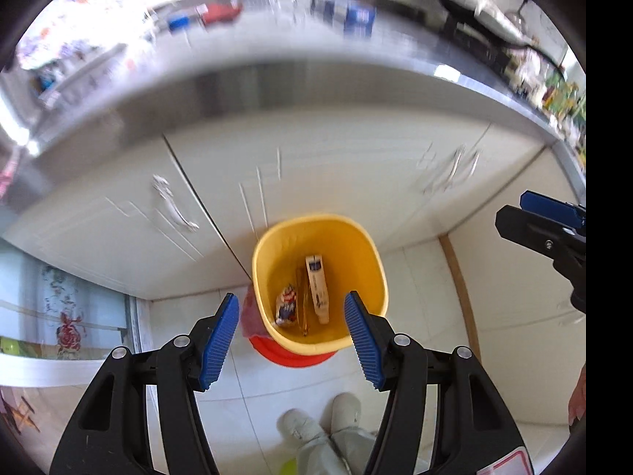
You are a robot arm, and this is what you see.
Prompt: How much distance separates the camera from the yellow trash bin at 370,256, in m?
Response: 0.369 m

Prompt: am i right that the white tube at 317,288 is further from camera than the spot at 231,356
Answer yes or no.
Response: no

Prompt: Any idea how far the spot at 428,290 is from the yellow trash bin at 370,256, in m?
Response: 0.644 m

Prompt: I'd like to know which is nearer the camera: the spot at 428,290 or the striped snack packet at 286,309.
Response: the striped snack packet at 286,309

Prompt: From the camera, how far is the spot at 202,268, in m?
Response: 0.506 m

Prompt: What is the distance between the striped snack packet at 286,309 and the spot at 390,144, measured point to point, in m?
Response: 0.382 m

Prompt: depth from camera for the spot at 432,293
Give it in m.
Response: 0.798 m

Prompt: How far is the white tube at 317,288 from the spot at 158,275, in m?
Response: 0.386 m

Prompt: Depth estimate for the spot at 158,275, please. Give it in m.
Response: 0.476 m

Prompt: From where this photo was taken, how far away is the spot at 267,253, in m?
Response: 0.401 m

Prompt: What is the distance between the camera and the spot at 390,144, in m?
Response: 0.232 m

